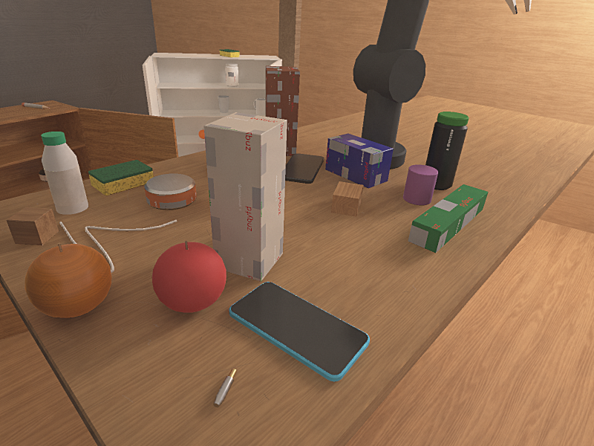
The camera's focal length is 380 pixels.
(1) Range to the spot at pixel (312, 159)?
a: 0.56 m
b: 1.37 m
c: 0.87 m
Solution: c
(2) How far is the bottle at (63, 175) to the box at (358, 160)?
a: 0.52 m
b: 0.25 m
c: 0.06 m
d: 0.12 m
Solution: a
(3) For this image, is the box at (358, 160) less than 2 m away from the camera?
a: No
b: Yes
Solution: b
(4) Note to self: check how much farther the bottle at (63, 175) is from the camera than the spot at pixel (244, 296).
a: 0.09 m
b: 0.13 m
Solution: b
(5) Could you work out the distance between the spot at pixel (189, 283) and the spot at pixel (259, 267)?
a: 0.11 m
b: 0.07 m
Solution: a
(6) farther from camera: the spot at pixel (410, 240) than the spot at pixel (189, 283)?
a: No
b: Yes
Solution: b
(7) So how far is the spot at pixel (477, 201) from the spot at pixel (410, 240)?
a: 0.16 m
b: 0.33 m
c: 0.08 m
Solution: a
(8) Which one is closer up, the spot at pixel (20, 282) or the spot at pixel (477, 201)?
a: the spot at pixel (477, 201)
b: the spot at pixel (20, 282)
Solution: b
